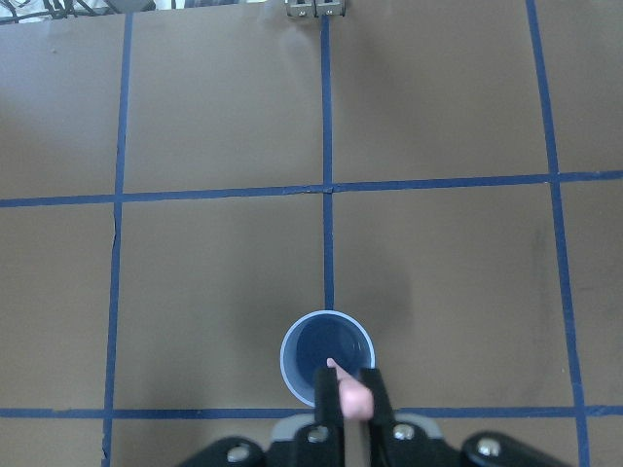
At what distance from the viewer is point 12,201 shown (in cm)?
53.8

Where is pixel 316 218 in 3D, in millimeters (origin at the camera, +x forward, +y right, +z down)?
(500, 4, -17)

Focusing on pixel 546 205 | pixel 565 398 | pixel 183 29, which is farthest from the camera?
pixel 183 29

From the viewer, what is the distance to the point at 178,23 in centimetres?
55.6

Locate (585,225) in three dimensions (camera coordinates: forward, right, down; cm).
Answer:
(47.3, 28.5, -0.9)

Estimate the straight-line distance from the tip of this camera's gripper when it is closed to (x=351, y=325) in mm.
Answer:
231

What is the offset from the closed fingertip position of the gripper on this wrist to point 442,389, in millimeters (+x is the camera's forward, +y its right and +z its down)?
(299, 119, 101)

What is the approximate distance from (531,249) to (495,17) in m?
0.269

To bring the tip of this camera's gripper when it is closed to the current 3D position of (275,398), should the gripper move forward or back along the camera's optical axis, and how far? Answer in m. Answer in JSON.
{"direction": "forward", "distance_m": 0.313}

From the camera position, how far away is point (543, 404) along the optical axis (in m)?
0.449

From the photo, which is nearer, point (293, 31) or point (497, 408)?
point (497, 408)

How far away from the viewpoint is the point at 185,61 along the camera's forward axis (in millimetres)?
547

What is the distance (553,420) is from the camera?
0.445m

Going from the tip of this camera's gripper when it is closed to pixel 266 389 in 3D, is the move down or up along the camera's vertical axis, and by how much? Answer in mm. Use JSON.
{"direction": "down", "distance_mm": 107}

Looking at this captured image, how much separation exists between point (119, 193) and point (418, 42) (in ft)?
1.273

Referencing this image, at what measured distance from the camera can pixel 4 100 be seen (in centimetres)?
56.2

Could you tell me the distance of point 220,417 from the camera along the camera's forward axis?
47.6 centimetres

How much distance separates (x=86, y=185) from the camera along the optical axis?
533 mm

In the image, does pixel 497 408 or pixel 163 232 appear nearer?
pixel 497 408

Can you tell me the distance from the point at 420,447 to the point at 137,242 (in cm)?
46.7

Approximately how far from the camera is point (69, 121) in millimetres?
548

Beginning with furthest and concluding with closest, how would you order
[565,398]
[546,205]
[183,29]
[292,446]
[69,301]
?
[183,29] → [69,301] → [546,205] → [565,398] → [292,446]

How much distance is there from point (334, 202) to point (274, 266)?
0.314 feet

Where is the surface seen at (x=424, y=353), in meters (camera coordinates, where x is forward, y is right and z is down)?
(0.467, 0.115, 0.124)

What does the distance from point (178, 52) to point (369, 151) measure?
264 mm

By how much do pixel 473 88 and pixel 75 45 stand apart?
487mm
